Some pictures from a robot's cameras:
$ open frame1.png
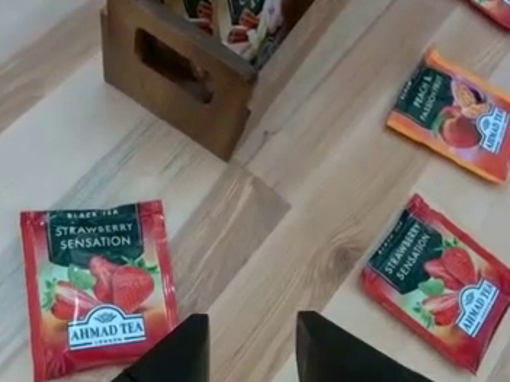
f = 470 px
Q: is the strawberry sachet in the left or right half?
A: right
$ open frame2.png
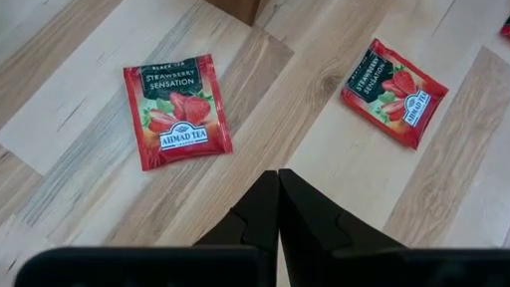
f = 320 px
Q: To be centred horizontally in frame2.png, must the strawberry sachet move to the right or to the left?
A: right
